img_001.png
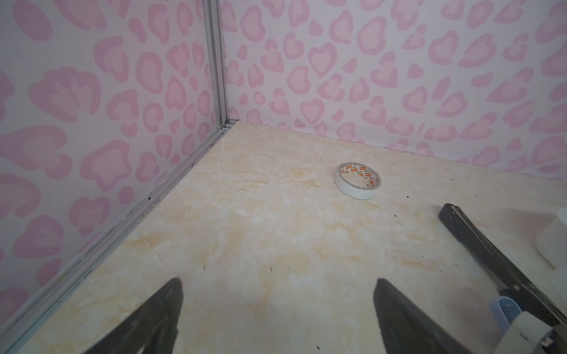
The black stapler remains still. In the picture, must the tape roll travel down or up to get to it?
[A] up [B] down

[B] down

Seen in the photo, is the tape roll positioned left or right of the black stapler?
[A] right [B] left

[B] left

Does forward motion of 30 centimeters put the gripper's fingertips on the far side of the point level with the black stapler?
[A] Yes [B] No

[A] Yes

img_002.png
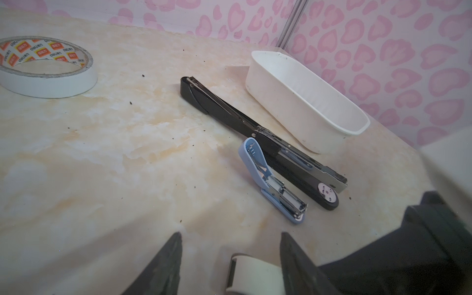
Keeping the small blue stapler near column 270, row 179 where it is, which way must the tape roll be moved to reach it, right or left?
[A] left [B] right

[B] right

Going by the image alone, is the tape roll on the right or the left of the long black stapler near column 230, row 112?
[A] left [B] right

[A] left

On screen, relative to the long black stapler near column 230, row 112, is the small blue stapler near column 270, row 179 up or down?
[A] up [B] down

[B] down

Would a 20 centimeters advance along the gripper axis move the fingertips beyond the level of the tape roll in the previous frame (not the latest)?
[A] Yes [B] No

[B] No

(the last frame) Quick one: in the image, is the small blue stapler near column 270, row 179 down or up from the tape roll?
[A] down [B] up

[A] down

